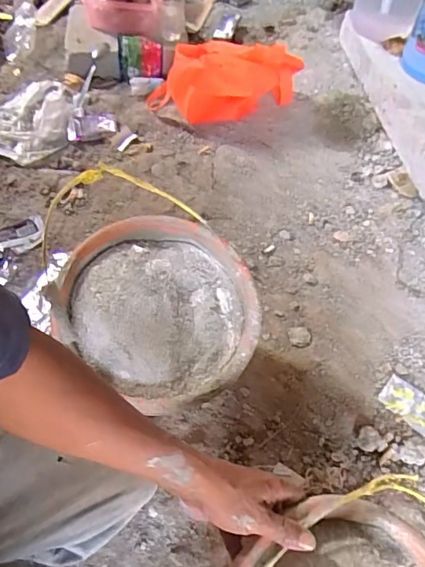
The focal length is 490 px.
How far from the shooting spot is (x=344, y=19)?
118.7 cm

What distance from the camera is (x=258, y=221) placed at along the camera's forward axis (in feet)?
3.184

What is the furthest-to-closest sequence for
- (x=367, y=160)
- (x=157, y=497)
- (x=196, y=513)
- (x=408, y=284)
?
(x=367, y=160) → (x=408, y=284) → (x=157, y=497) → (x=196, y=513)

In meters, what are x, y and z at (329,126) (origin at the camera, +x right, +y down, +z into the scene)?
(0.257, -0.345, 1.086)

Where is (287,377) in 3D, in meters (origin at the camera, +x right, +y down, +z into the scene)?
(0.121, 0.151, 0.784)

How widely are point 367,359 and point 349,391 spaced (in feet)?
0.202

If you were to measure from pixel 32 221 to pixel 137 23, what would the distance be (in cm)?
64.3

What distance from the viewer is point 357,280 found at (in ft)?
2.825

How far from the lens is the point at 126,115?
120.6cm

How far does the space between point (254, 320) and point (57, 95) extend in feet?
2.985

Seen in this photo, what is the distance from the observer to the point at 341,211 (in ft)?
3.155

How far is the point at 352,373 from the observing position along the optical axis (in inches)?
30.81

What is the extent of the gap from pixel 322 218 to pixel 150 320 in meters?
0.467

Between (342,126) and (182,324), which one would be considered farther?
(342,126)

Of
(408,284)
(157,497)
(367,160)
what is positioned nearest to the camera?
(157,497)

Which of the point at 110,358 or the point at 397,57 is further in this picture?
the point at 397,57

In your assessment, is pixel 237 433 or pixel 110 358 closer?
pixel 110 358

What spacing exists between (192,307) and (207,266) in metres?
0.070

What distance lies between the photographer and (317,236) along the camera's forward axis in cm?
93.5

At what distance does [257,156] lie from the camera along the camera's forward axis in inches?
42.08

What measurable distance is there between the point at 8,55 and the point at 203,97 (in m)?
0.647

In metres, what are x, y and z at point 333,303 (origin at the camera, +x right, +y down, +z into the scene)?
(0.207, 0.035, 0.842)

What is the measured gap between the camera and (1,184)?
1079 mm
